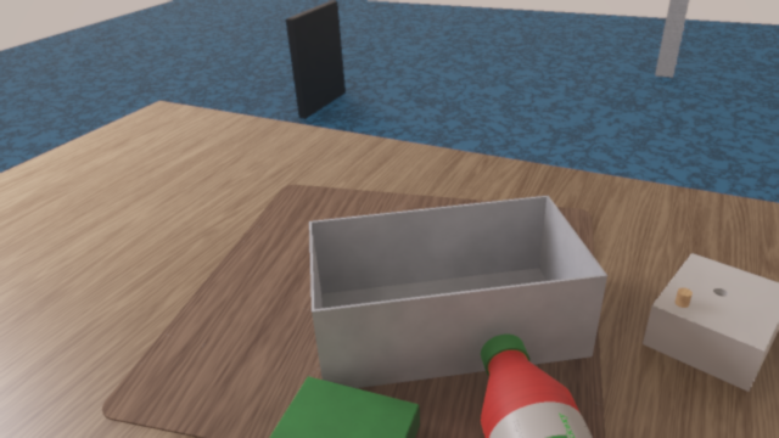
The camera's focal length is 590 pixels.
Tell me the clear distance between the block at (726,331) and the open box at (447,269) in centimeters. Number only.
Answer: 4.2
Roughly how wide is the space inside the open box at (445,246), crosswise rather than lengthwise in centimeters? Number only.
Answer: 10.5
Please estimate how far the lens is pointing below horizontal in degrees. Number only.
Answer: 32
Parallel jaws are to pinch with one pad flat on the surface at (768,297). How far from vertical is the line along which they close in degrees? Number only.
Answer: 0
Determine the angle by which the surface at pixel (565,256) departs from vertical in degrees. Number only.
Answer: 0
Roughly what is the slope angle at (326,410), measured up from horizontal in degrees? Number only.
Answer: 0
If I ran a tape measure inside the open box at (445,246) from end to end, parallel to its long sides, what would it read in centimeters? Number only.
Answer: 19.1
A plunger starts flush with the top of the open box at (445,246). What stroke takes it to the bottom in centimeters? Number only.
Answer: 7.2
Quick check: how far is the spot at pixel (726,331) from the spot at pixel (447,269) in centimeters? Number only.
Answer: 20.9
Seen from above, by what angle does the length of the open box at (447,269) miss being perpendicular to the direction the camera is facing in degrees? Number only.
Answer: 7
